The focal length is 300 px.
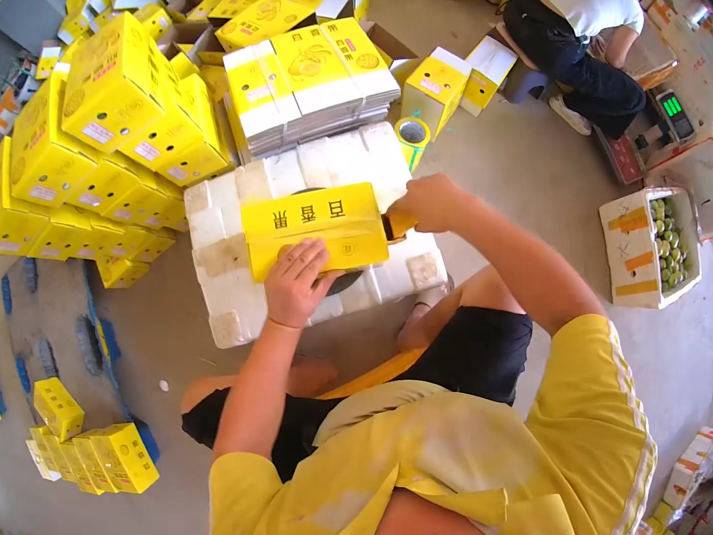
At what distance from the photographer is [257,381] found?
0.42m

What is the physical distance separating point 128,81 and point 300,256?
41.1cm

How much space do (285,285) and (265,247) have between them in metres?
0.09

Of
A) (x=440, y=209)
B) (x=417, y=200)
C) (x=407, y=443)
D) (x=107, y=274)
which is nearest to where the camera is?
(x=407, y=443)

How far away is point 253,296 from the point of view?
0.69m

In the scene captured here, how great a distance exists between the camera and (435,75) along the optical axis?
0.76 metres

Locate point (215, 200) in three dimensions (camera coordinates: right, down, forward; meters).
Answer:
(-0.351, -0.170, 0.691)

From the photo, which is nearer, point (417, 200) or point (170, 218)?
point (417, 200)

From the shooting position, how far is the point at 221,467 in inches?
11.90

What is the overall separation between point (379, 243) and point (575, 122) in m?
1.13

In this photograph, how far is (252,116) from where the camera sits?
59.3 centimetres

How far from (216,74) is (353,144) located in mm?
638

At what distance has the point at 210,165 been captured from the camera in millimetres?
661

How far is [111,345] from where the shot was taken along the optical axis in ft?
3.02

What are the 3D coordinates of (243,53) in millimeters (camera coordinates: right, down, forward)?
(-274, -552, 596)

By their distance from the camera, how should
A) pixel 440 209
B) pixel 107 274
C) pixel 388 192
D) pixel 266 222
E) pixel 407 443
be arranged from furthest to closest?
pixel 107 274 > pixel 388 192 > pixel 266 222 > pixel 440 209 > pixel 407 443

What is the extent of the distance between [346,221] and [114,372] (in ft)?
3.83

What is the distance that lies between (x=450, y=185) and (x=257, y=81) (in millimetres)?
516

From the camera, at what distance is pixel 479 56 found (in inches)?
30.53

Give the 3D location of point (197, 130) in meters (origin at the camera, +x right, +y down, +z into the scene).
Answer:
(-0.333, -0.297, 0.534)

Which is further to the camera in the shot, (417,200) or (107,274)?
(107,274)

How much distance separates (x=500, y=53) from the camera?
793mm

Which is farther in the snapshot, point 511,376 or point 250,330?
point 250,330
